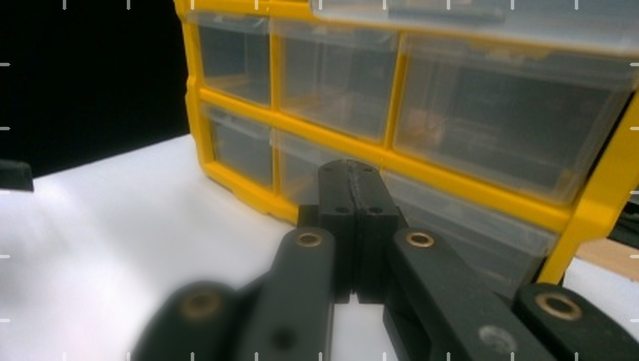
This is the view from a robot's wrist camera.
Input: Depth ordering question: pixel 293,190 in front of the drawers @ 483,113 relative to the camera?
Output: No.
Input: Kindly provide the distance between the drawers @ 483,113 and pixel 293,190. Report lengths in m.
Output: 0.197 metres.
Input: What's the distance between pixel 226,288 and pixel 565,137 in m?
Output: 0.189 metres.
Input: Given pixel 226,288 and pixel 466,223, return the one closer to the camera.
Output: Pixel 226,288.
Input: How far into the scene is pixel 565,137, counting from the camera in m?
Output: 0.172 metres.
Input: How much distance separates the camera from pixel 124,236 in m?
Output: 0.328 metres.
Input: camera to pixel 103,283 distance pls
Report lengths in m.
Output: 0.275 metres.
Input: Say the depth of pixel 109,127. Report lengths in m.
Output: 0.886 metres.
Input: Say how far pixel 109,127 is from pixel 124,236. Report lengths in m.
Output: 0.701 metres.
